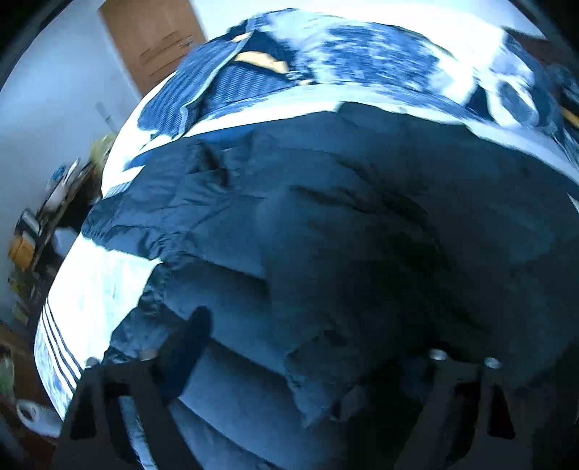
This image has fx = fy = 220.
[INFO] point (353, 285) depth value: 12 cm
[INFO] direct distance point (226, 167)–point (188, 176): 5 cm
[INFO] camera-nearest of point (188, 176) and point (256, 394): point (256, 394)
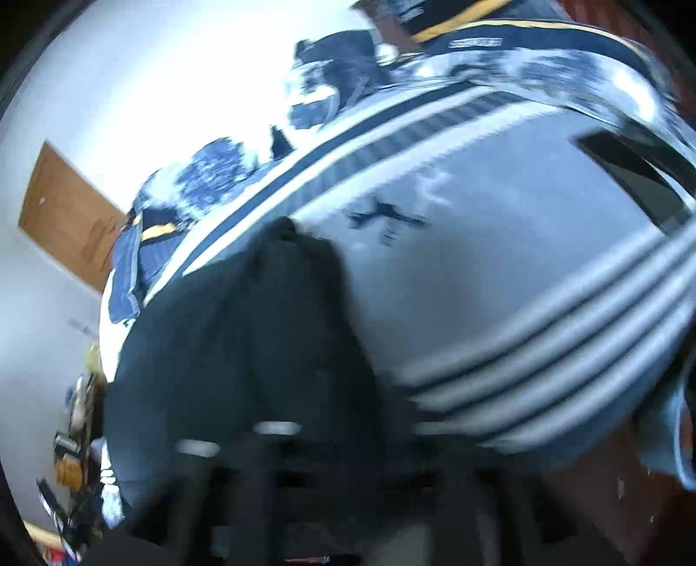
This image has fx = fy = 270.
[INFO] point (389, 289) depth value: 23 cm
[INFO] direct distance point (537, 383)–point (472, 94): 53 cm
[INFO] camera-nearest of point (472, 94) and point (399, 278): point (399, 278)
